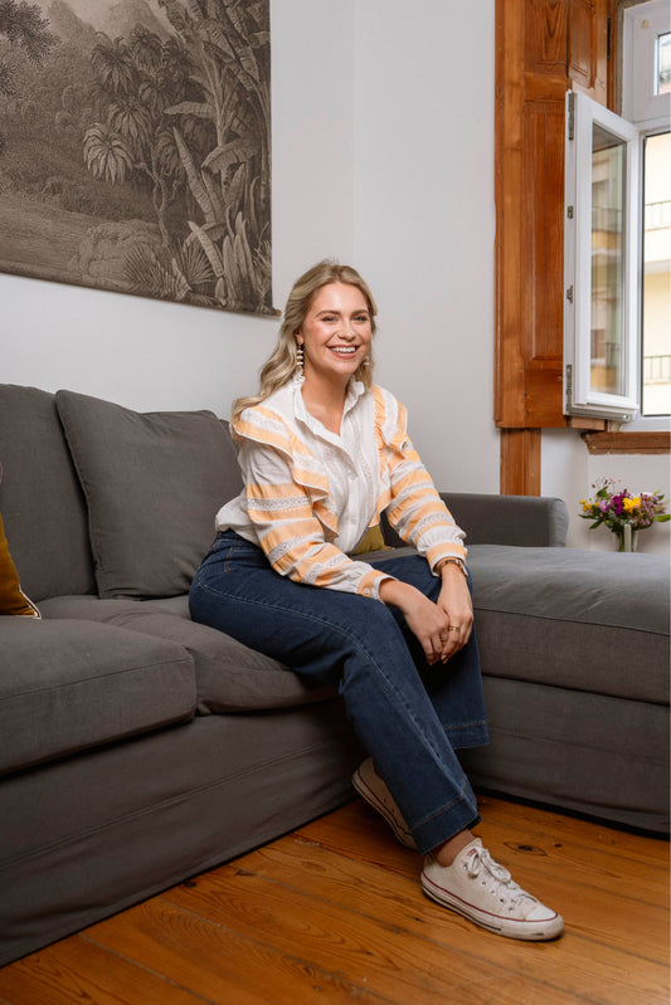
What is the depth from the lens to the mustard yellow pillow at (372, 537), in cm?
250.6
